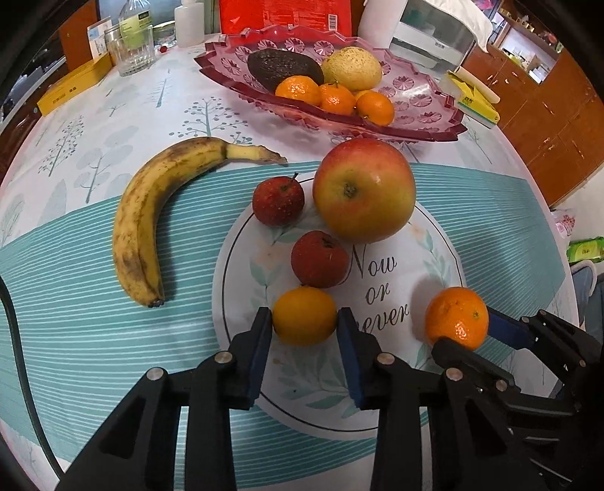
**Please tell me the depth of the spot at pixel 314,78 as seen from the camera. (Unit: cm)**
17.9 cm.

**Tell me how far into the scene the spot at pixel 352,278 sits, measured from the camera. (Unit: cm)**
15.3 cm.

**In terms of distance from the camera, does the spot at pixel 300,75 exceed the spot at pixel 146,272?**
Yes.

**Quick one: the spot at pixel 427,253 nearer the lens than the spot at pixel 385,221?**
No.

